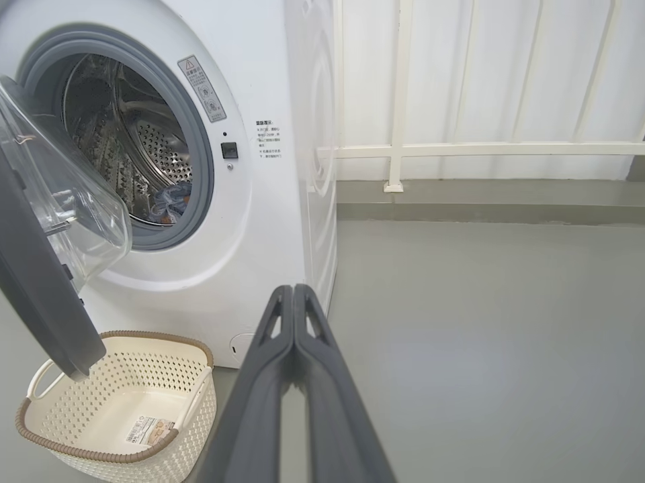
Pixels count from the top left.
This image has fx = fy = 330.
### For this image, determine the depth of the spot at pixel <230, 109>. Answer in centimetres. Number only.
39.4

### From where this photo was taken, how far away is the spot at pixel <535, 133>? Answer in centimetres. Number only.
113.5

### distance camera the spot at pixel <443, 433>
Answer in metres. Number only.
0.550

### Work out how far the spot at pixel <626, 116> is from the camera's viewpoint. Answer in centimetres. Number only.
106.2

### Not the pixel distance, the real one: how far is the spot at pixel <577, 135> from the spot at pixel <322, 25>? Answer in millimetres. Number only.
978

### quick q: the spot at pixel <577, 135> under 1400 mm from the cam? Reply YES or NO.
YES

